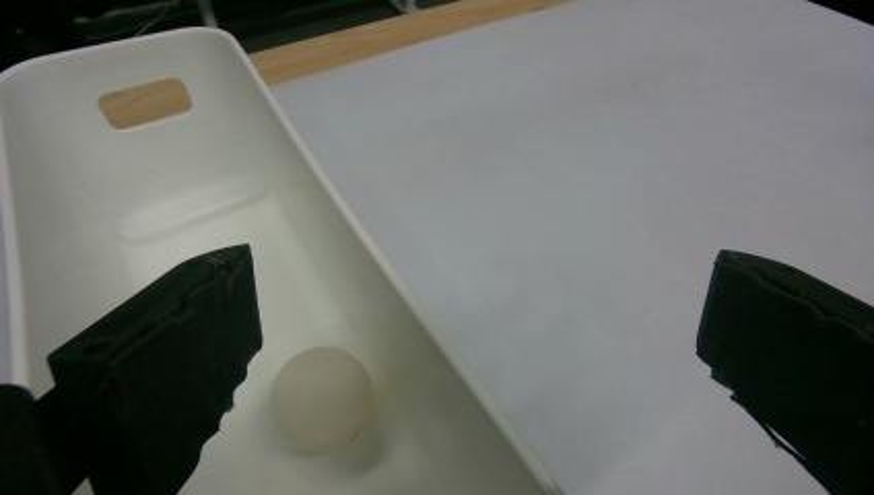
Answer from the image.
**Were the white plastic bin near (x=126, y=201) exchanged with an item placed at the very middle of the picture, in which direction, right or left, would the white plastic bin near (x=126, y=201) be carried?**
right

**If you stood in front of the camera looking at it, would the white plastic bin near (x=126, y=201) be on your right?**
yes

